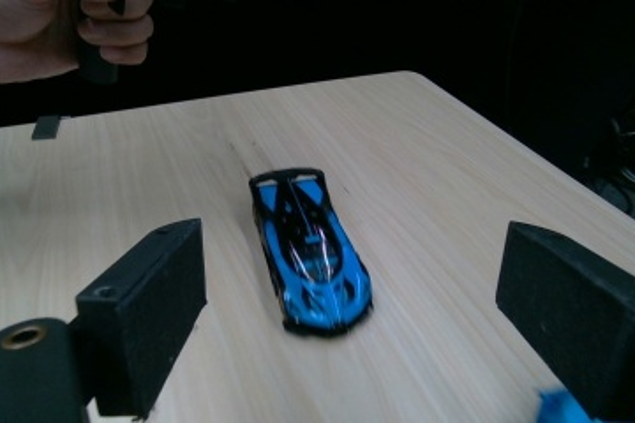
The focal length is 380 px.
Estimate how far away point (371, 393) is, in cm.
23.9
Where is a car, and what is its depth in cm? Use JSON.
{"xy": [320, 277], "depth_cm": 27.0}
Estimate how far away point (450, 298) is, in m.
0.30
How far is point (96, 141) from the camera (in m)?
0.41
